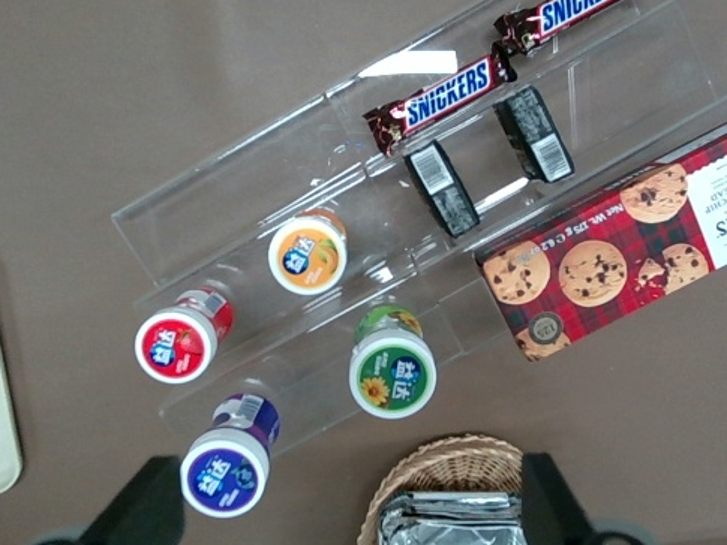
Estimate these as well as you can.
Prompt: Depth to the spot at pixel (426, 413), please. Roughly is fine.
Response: That's 61 centimeters.

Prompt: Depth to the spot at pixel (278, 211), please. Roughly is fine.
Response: That's 57 centimeters.

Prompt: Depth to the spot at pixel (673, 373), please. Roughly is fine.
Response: That's 60 centimeters.

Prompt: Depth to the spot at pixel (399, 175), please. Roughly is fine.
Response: That's 56 centimeters.

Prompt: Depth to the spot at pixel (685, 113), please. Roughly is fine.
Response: That's 54 centimeters.

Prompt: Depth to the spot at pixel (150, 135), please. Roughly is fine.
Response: That's 57 centimeters.

